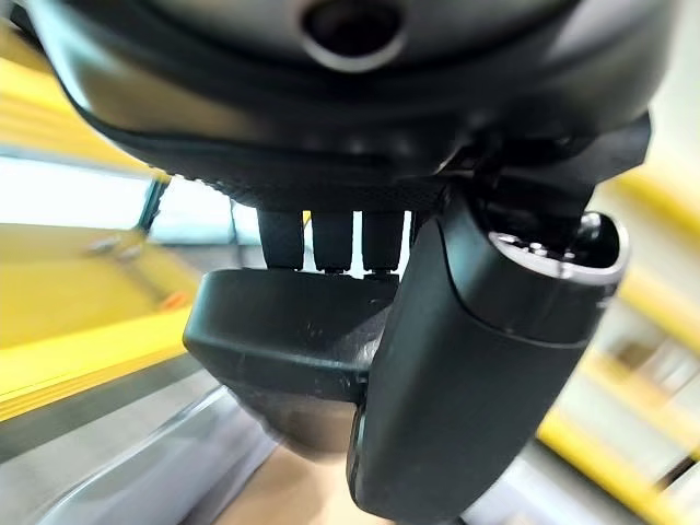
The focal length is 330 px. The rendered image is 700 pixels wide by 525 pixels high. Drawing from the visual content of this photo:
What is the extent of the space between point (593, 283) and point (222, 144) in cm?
7.4

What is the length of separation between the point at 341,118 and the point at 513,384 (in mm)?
66

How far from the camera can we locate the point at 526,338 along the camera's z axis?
6.9 cm

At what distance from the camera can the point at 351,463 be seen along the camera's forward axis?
113mm

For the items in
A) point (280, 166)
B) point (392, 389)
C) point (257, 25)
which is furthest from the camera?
point (392, 389)

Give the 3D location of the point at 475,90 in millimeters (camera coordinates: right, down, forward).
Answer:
(16, -28, 50)

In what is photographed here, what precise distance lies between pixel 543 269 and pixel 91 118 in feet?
0.288

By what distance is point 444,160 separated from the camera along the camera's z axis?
0.064 m

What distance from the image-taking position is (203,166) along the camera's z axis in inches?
2.57

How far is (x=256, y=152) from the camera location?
61mm

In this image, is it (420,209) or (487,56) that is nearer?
(487,56)

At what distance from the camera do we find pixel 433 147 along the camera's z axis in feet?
0.197

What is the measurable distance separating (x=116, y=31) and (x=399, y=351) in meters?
0.080

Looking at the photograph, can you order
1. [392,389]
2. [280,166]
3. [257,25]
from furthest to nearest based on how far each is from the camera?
[392,389], [280,166], [257,25]

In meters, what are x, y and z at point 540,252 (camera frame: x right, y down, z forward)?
(0.036, -0.005, 0.068)

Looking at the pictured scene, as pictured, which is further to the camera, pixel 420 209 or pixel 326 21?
pixel 420 209

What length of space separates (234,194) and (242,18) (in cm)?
5.7

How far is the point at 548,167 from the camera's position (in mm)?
69

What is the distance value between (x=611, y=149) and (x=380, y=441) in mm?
91

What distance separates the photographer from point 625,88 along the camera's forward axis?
52mm

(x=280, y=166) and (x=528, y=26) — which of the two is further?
(x=280, y=166)

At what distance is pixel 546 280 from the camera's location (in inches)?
2.49

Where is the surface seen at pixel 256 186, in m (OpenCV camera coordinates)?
(-0.026, -0.021, 0.078)
